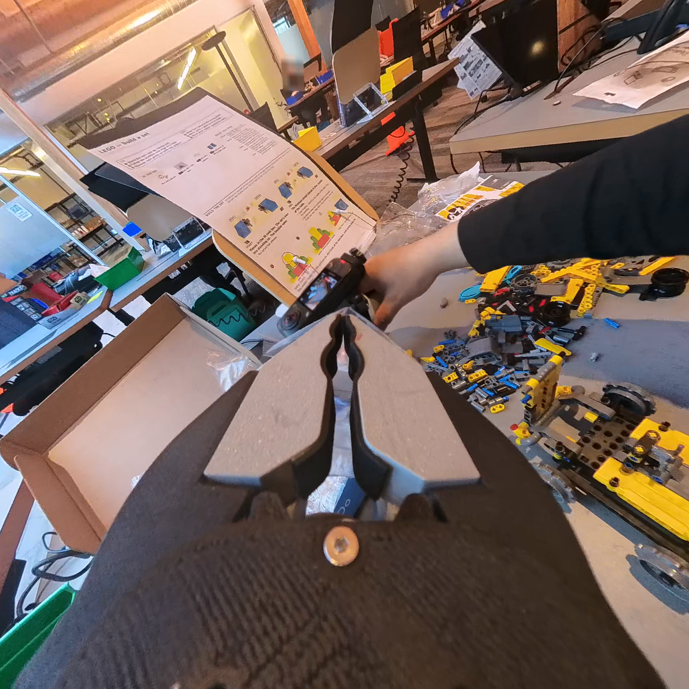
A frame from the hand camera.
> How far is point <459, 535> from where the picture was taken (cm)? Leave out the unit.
5.1
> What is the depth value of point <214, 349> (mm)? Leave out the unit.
514
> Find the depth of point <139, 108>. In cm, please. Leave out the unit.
488.5
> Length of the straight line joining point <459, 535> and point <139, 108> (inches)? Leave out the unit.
282.8
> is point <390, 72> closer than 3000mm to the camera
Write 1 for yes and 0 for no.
1
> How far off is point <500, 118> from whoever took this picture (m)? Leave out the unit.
0.725
